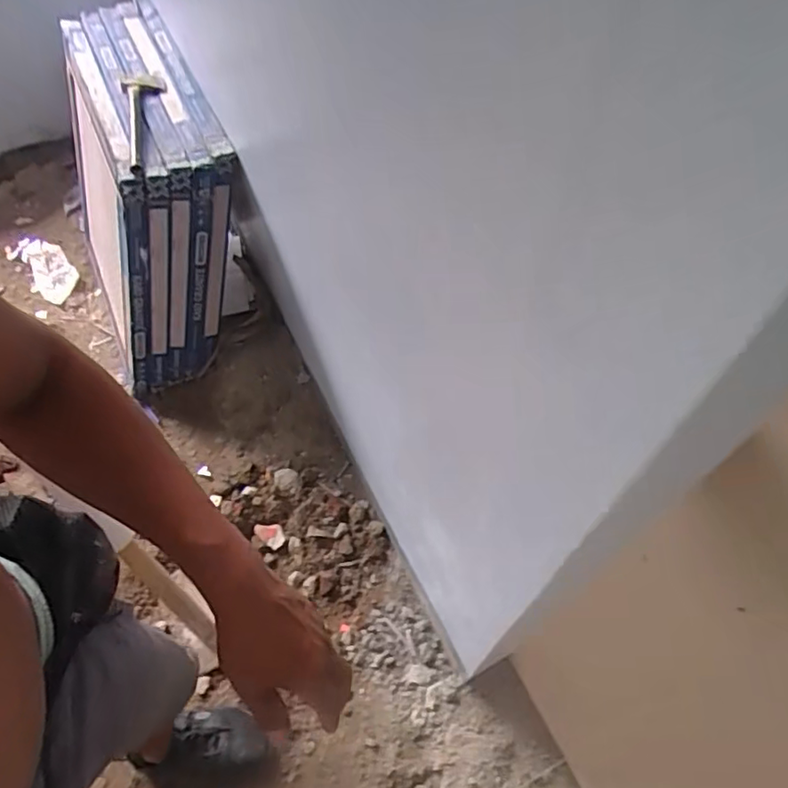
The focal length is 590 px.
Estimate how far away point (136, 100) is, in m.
1.010
